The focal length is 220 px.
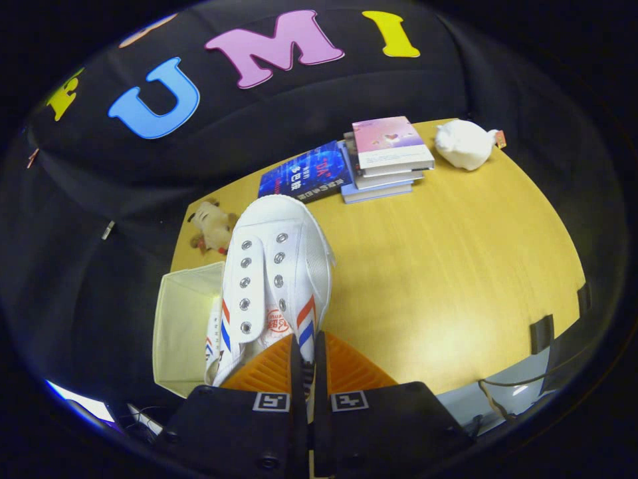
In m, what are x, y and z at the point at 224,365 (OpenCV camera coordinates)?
(-0.059, 0.091, 0.107)

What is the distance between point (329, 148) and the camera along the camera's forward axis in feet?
1.84

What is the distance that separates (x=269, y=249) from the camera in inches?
6.03

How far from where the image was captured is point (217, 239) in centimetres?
56.0

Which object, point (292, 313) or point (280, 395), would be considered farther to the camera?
point (292, 313)

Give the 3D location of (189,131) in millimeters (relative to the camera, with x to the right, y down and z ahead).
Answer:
(-447, -445, 579)

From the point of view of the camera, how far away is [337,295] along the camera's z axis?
1.326 ft

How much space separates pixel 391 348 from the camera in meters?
0.31

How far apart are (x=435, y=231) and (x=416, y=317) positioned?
0.656 ft

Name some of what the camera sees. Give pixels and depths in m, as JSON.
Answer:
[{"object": "storage box", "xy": [182, 326], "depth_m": 0.360}, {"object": "wooden table", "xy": [444, 279], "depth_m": 0.339}, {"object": "white shoe", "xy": [275, 276], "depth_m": 0.142}]

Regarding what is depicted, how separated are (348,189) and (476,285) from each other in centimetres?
36.0

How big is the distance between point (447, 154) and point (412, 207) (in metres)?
0.19

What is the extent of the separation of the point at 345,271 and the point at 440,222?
233 mm

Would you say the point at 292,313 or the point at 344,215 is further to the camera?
the point at 344,215

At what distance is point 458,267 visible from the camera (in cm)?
33.9

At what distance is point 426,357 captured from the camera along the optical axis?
0.27 metres

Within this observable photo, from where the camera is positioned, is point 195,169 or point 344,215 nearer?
point 344,215

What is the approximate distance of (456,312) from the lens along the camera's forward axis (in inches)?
11.66
